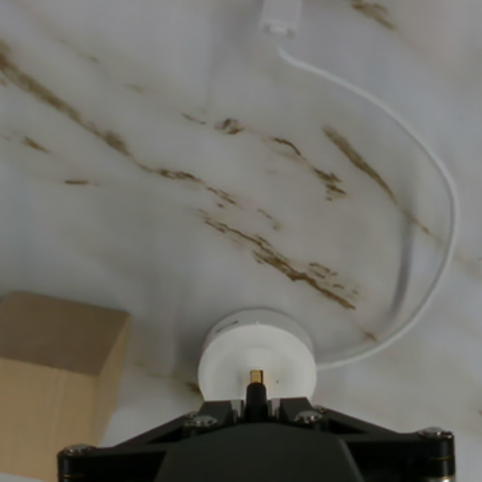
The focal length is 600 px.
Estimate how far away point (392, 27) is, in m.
0.259
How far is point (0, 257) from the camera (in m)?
0.300
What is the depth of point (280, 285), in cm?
30.4
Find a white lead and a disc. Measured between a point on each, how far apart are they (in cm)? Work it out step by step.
White lead: at (454, 229), depth ≈ 29.0 cm
Disc: at (256, 351), depth ≈ 29.4 cm
Gap across the image ≈ 11.2 cm
Depth gap = 29.4 - 29.0 = 0.4 cm
Straight-line distance = √(gap across the image² + depth gap²) = √(11.2² + 0.4²) = 11.2 cm
